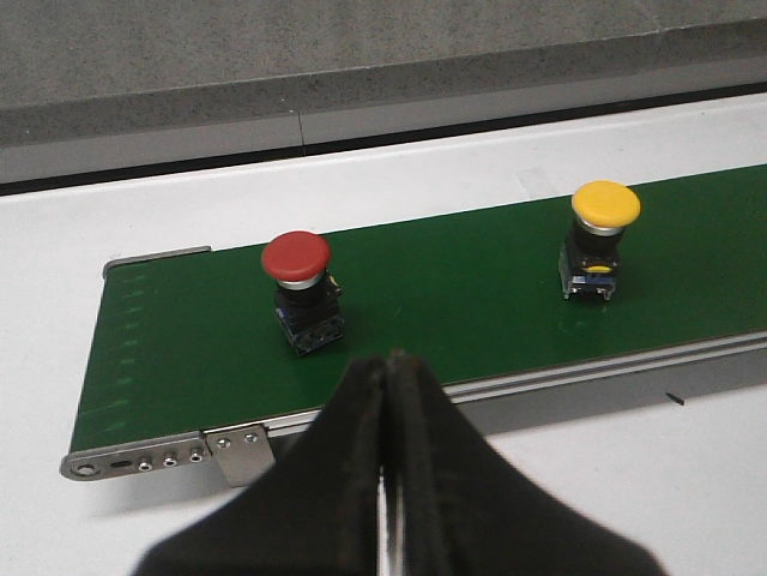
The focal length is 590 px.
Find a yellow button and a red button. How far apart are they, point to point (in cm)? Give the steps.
Yellow button: at (603, 203), depth ≈ 35.3 cm
Red button: at (294, 257), depth ≈ 32.6 cm
Gap across the image ≈ 18.4 cm
Depth gap = 35.3 - 32.6 = 2.7 cm
Straight-line distance = √(gap across the image² + depth gap²) = √(18.4² + 2.7²) = 18.6 cm
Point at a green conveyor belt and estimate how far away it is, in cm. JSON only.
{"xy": [459, 291], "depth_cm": 40.2}
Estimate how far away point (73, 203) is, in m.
0.592
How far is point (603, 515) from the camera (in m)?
0.361
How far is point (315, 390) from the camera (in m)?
0.353
